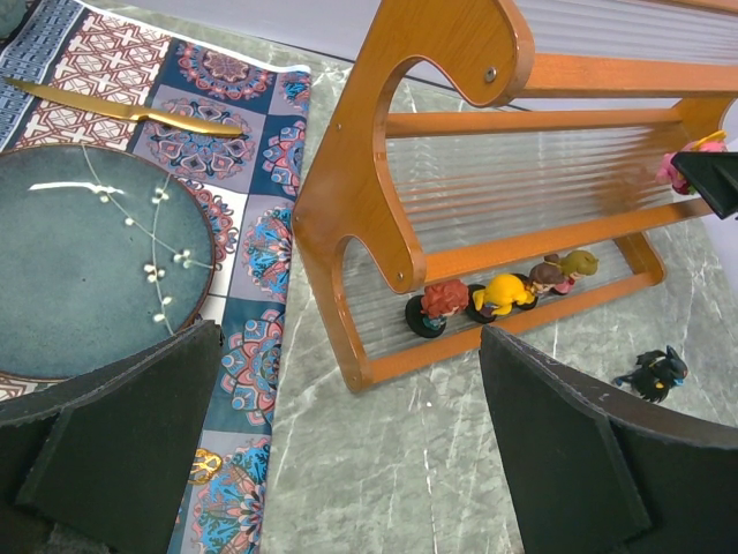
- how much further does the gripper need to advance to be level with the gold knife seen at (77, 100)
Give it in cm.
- Roughly 32.8 centimetres.
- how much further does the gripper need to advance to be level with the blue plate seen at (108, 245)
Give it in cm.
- Roughly 18.5 centimetres.
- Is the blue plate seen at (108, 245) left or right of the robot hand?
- Hmm, left.
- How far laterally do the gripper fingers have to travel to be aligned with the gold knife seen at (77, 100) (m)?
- Approximately 0.282 metres to the left.
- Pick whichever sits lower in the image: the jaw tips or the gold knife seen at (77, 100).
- In the image, the jaw tips appear lower than the gold knife seen at (77, 100).
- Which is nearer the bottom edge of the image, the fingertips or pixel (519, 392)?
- Pixel (519, 392) is closer to the bottom edge than the fingertips.
